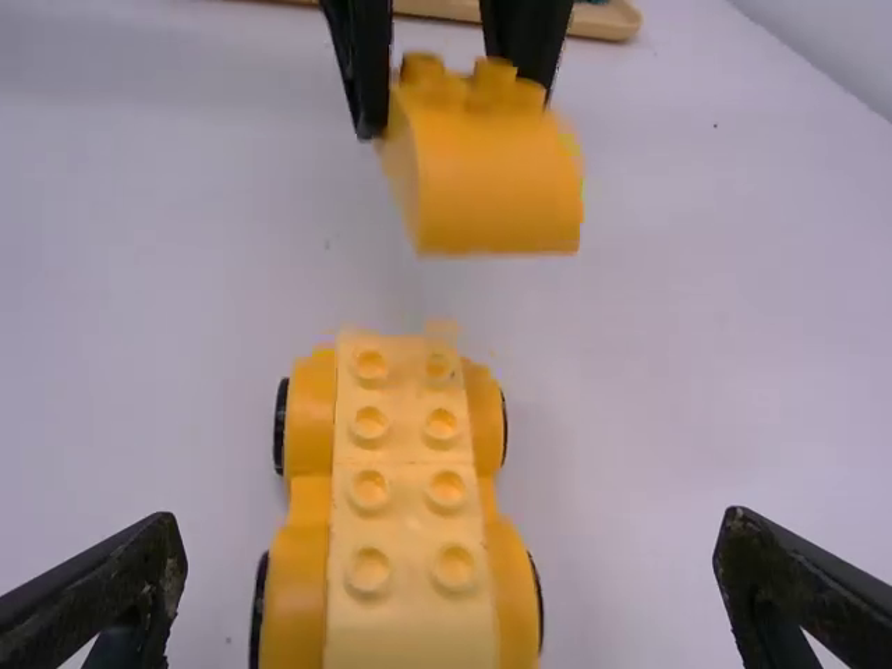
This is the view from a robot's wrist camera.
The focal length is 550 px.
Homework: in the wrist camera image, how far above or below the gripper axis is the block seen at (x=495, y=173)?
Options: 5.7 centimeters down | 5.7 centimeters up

5.7 centimeters up

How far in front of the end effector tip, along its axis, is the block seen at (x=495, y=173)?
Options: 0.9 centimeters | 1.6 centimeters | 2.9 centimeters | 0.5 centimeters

2.9 centimeters

